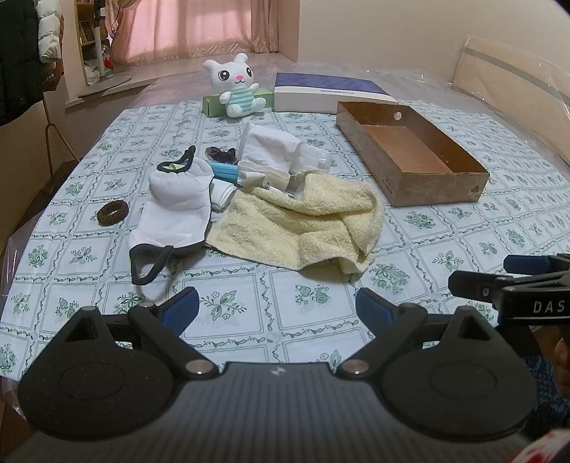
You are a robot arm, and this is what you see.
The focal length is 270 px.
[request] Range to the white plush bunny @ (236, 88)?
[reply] ~59.8 centimetres
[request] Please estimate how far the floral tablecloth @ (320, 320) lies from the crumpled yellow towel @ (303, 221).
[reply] ~12.1 centimetres
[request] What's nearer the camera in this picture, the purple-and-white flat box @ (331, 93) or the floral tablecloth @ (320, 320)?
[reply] the floral tablecloth
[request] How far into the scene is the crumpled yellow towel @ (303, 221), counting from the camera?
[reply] ~32.4 centimetres
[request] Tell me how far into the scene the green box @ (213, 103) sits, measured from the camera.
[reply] ~63.8 centimetres
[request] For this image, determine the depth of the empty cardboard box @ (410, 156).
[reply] ~51.8 centimetres
